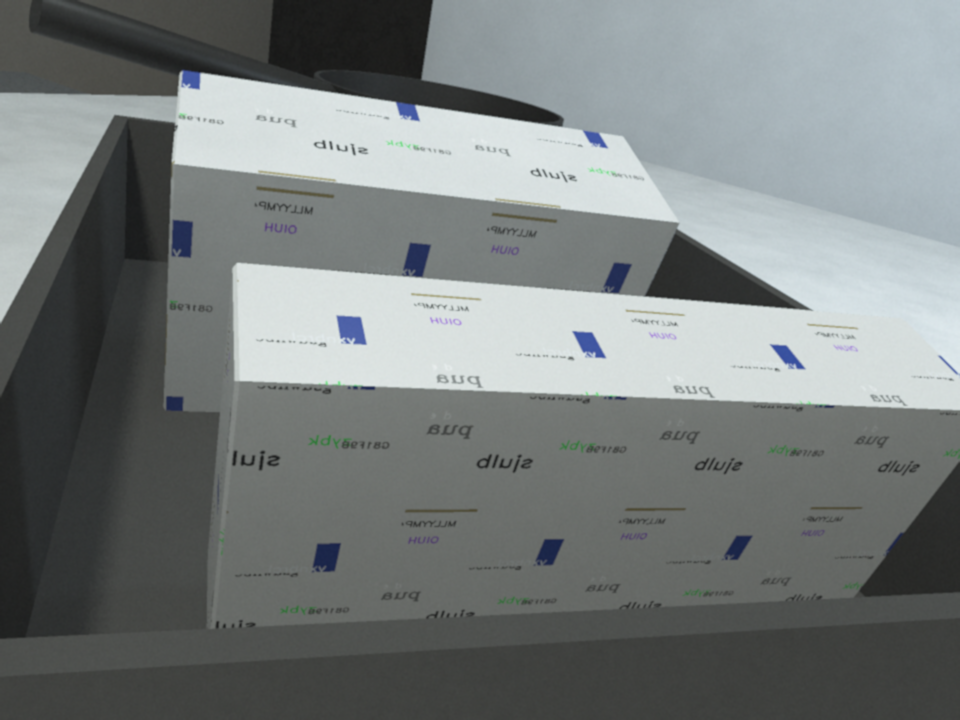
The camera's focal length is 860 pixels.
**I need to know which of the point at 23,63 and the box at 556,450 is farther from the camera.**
the point at 23,63

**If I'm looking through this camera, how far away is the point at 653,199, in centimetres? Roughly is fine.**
31 cm

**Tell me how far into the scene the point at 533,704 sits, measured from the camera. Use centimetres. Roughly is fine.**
13 cm

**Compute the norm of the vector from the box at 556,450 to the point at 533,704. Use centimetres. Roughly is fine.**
6 cm

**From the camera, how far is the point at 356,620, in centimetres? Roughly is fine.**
20 cm

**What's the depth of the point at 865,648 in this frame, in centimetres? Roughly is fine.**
15 cm

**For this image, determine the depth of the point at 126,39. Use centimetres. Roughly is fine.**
44 cm

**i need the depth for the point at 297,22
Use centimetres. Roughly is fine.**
470 cm

